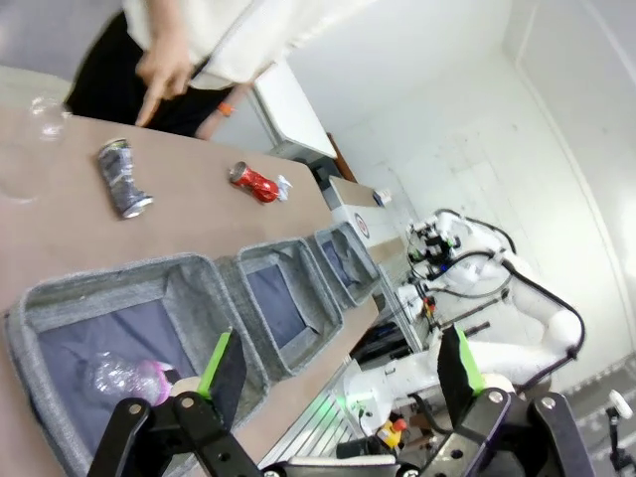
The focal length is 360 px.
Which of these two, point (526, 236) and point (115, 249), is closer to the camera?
point (115, 249)

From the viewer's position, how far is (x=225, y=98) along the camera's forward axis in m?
0.775

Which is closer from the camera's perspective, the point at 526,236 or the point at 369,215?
the point at 369,215

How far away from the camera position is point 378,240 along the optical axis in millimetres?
2356

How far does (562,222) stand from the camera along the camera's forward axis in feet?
9.897

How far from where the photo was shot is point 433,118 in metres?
3.492

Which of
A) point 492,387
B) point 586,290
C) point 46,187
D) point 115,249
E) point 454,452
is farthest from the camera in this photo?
point 586,290

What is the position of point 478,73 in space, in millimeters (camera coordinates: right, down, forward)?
(1644, -1813, 3270)

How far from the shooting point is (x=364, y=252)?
1.117 meters

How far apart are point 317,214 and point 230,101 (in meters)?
0.469

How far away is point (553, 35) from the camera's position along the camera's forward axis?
88.37 inches

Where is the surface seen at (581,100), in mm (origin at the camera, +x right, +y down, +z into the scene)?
(2239, -1243, 2364)

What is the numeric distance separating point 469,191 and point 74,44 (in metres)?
3.473

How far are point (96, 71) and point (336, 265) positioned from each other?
81.4 centimetres

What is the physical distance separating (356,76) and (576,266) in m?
2.786

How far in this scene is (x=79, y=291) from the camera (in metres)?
0.334

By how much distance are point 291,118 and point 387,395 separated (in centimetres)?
110.0

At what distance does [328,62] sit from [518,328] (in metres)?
2.976

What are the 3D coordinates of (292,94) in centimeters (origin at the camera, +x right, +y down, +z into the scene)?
(-14.5, -71.7, 162.4)

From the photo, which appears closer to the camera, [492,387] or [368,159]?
[492,387]

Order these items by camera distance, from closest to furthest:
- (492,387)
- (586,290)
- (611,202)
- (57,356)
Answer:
(492,387) < (57,356) < (611,202) < (586,290)

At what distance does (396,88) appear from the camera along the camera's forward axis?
3311 millimetres

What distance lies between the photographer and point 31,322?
10.82 inches
